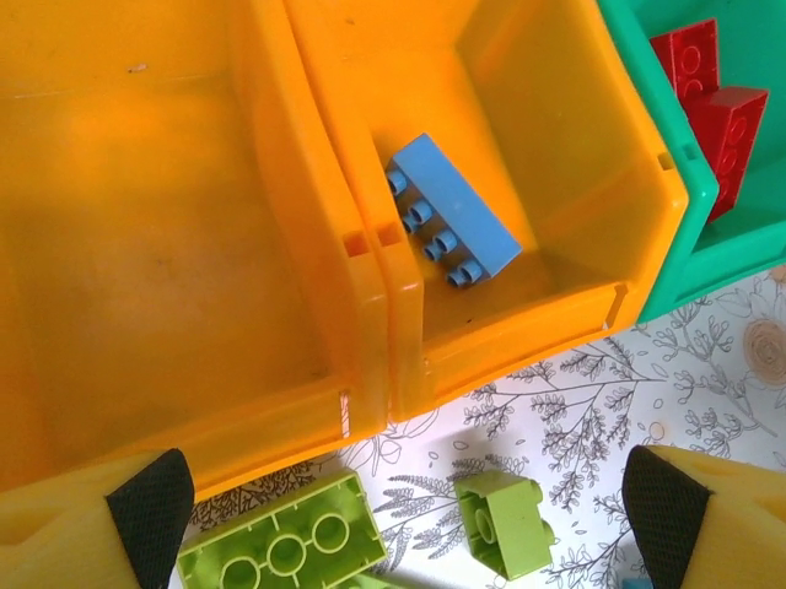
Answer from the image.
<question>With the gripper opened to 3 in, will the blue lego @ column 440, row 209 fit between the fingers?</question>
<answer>Yep</answer>
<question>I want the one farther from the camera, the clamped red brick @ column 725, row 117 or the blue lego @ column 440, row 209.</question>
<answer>clamped red brick</answer>
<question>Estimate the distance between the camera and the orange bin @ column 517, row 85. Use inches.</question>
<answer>9</answer>
